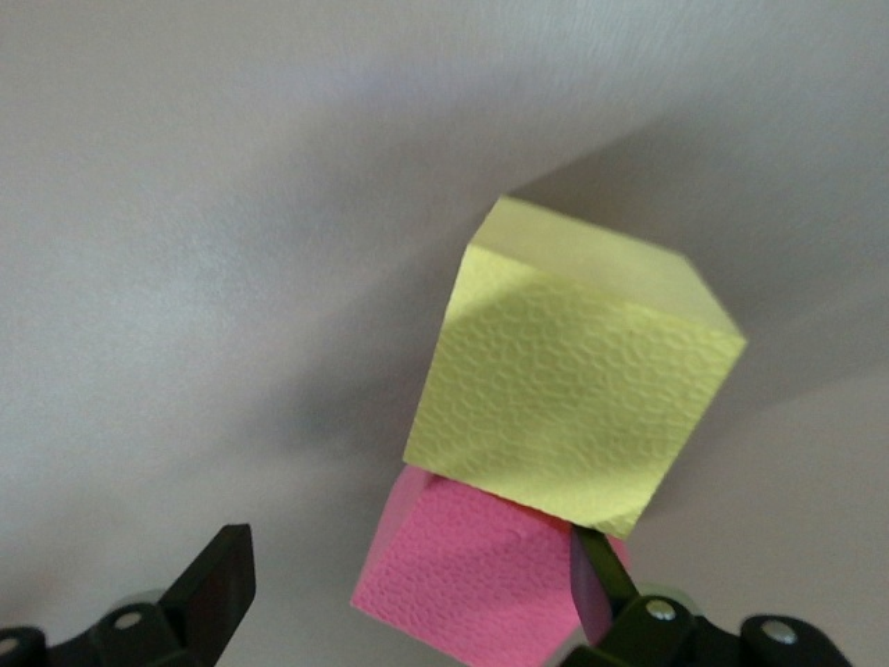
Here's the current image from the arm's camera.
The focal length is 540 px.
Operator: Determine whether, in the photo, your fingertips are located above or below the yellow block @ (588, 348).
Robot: below
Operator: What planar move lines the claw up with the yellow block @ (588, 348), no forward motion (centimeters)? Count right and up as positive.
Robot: +4.1, +6.2
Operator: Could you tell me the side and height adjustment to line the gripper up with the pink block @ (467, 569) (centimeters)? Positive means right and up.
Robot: +1.6, -0.6
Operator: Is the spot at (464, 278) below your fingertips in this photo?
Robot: no
